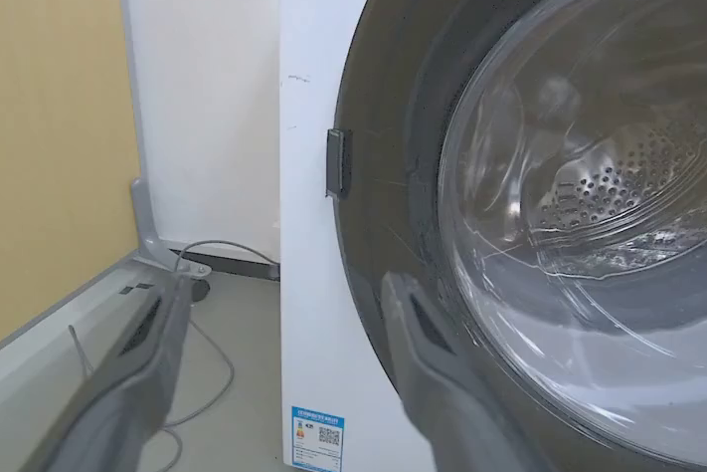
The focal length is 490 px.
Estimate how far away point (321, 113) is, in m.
0.437
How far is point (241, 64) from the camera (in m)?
1.001
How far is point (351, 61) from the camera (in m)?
0.392
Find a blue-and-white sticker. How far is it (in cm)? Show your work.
Location: (315, 427)
Endpoints: (291, 439), (342, 443)
Span in pixels = √((342 - 291)² + (443 - 439)²) = 51 px
True span ≈ 6.8 cm
Distance from the camera = focal length × true span / span in pixels = 490 × 6.8 / 51 = 65.3 cm
